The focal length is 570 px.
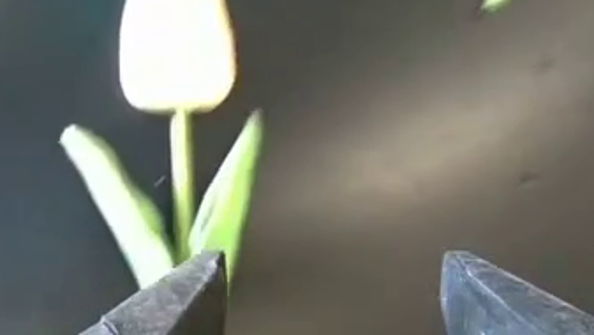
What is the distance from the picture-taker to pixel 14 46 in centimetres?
18.9

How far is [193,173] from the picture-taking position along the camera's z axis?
0.646 feet

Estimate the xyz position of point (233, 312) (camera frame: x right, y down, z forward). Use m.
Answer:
(-0.022, 0.051, 0.198)

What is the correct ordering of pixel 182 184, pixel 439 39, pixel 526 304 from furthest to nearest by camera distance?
pixel 439 39, pixel 182 184, pixel 526 304

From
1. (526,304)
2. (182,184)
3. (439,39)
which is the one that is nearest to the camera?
(526,304)

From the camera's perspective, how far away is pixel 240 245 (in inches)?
7.87

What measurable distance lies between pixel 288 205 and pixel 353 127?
0.037 metres

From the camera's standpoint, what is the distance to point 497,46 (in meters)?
0.225

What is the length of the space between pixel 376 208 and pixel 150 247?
0.269 feet

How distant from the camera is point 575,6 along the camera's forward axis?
0.234 m

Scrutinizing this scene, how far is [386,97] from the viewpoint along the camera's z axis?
0.214 metres

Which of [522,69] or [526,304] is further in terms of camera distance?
[522,69]

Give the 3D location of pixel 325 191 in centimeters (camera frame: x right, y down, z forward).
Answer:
(1.0, 0.9, 20.7)

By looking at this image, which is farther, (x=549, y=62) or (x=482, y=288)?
(x=549, y=62)

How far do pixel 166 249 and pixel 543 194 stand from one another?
14.6 cm

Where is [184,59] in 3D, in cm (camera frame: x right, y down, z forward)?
(-3.9, -3.7, 19.6)

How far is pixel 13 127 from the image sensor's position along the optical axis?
18.7 centimetres

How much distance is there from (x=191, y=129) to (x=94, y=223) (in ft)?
0.149

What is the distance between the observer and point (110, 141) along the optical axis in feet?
0.632

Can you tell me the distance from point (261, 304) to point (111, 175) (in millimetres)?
68

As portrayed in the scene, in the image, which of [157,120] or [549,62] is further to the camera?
[549,62]

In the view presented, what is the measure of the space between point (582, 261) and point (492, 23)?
101mm

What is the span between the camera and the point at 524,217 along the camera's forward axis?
223 mm
